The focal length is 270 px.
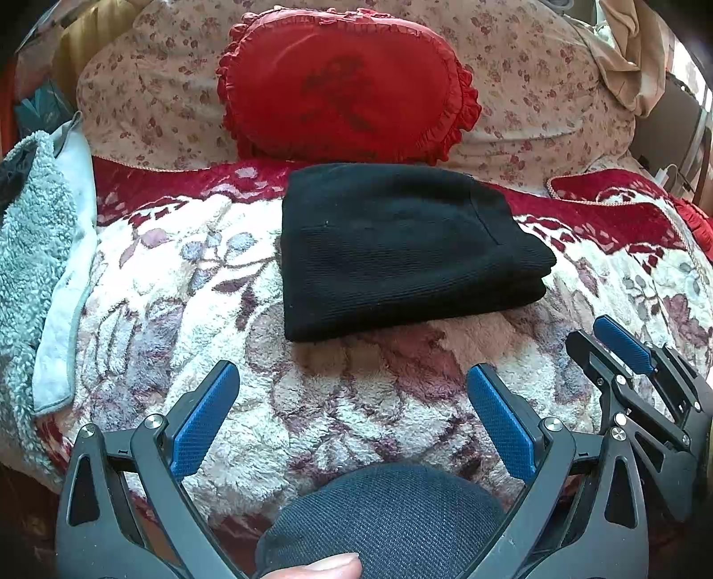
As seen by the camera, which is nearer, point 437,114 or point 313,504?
point 313,504

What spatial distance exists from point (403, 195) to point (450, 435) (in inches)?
7.12

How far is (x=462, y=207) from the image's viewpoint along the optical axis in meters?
0.216

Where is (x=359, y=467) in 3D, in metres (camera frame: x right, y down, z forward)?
(0.004, 0.104, 0.139)

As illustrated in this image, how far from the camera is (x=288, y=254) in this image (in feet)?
0.578

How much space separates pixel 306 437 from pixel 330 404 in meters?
0.026

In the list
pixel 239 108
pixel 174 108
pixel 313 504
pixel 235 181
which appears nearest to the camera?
pixel 313 504

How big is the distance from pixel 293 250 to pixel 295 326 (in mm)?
49

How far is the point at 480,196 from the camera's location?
22.8cm

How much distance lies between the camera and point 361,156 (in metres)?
0.387

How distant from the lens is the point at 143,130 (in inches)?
14.98

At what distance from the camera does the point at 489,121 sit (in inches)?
16.77

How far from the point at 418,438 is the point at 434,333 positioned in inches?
2.88

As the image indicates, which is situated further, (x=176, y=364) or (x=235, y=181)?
(x=235, y=181)

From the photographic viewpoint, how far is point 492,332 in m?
0.191

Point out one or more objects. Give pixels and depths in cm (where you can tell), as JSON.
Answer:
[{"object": "knee", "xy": [383, 517], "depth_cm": 8.7}, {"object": "floral blanket", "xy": [178, 276], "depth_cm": 19.1}, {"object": "folded black pants", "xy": [401, 250], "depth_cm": 17.1}, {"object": "fuzzy towel", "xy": [31, 250]}, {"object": "red cushion", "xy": [348, 85], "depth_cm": 31.2}]

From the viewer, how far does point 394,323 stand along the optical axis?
17.6 centimetres

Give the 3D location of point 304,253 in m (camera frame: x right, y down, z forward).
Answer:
(-0.031, -0.025, 0.172)
